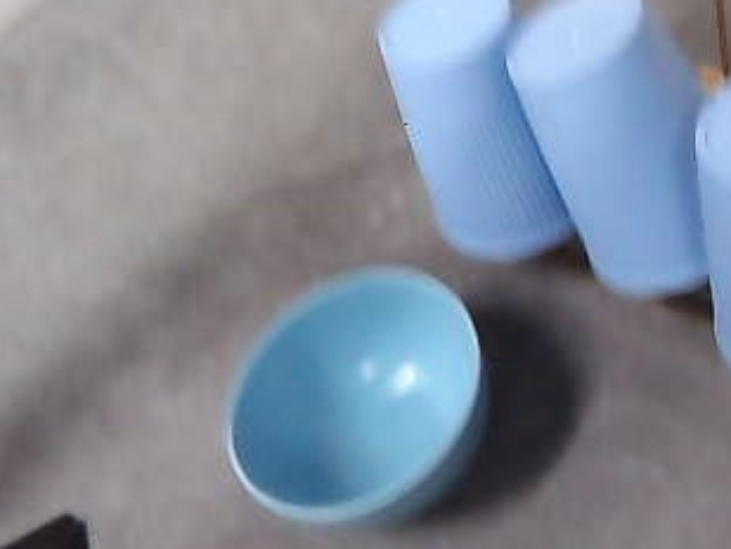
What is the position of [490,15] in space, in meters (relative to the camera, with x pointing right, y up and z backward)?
(0.049, 0.102, -0.417)

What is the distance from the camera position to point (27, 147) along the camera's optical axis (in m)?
0.803

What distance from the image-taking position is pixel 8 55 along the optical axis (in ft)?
2.946

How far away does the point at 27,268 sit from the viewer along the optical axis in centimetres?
71.6

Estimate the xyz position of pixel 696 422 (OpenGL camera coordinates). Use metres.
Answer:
(0.139, -0.062, -0.438)

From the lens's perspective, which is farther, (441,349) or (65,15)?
(65,15)

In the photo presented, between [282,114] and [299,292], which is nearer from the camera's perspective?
[299,292]

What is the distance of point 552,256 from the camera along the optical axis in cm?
52.4

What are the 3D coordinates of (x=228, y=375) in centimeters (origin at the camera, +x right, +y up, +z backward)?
(-7.3, -5.4, -58.1)

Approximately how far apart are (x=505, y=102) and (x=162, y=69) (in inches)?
16.38

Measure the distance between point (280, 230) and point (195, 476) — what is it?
0.506ft

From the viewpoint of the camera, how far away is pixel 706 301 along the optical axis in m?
0.468

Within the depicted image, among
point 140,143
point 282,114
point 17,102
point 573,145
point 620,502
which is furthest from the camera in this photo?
point 17,102

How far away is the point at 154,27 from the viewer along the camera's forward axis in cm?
82.2

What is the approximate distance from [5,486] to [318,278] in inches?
8.15

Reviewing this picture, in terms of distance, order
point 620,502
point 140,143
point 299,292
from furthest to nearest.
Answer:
1. point 140,143
2. point 299,292
3. point 620,502

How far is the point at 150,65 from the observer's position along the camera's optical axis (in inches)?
31.26

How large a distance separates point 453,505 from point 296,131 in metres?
0.291

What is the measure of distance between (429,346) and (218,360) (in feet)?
0.470

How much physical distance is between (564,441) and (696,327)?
78 millimetres

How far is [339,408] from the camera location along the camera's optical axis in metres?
0.515

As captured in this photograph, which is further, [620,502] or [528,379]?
[528,379]

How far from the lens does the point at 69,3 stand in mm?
905
